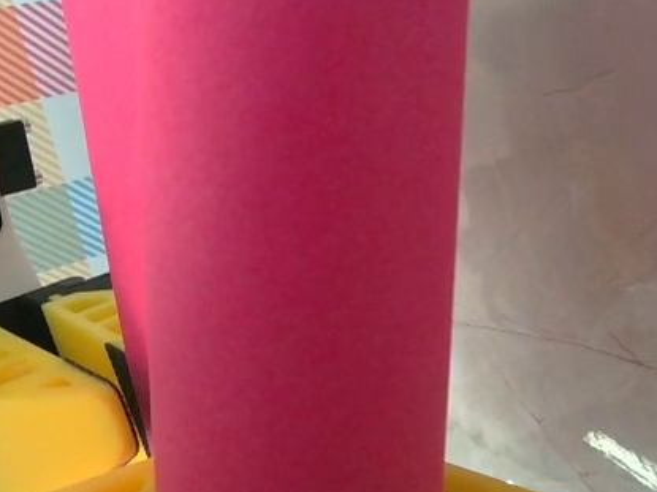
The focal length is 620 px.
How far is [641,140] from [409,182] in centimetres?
7.2

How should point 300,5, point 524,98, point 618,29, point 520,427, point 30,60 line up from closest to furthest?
point 300,5
point 618,29
point 524,98
point 520,427
point 30,60

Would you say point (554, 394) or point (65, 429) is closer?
point (65, 429)

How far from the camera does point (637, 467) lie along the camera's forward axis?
0.131m

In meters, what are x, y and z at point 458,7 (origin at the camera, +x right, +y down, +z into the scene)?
(0.011, -0.021, 0.055)

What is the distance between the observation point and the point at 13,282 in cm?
18.5

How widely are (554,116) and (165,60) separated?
0.091m

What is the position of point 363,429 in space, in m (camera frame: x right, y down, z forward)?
(0.003, 0.016, 0.056)

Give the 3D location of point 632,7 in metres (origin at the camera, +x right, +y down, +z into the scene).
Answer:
(0.048, -0.038, 0.102)

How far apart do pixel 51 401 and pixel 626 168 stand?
0.372ft

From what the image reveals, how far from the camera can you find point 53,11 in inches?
22.09

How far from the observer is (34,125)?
1.906 ft

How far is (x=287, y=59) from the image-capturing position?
50mm

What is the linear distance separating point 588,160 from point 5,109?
0.580m

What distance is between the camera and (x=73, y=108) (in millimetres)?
593

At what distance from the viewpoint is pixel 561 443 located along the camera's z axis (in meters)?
0.151

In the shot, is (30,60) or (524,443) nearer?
(524,443)

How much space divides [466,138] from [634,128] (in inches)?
1.79

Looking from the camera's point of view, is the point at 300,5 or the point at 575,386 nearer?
the point at 300,5

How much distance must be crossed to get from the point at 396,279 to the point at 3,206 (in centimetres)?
16.8

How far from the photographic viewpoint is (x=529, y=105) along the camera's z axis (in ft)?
0.421

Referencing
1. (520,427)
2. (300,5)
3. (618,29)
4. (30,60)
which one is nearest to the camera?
(300,5)

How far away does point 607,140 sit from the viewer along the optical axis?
0.114m
